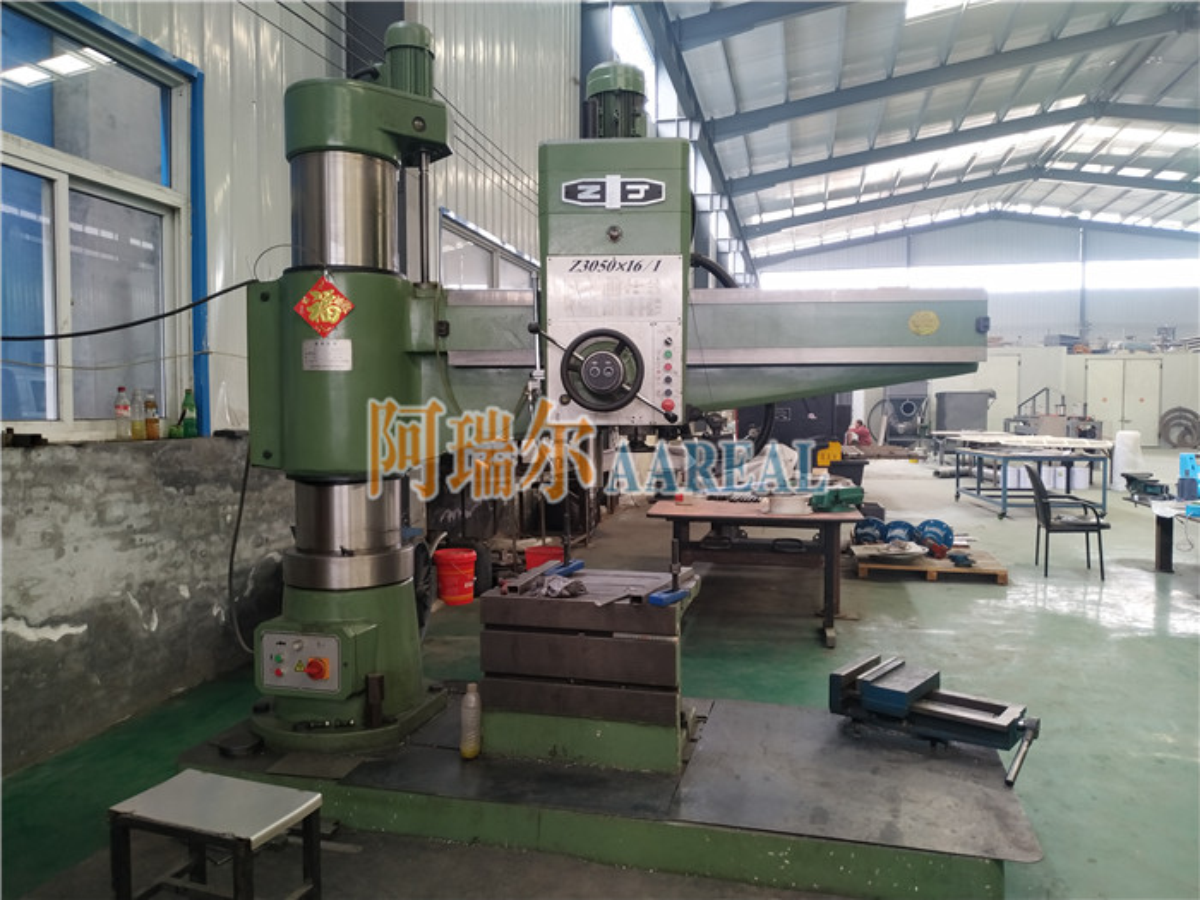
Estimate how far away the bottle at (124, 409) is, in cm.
348.3
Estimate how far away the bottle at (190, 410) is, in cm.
386.7
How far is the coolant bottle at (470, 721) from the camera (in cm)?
271.0
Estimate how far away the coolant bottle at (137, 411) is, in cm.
356.5
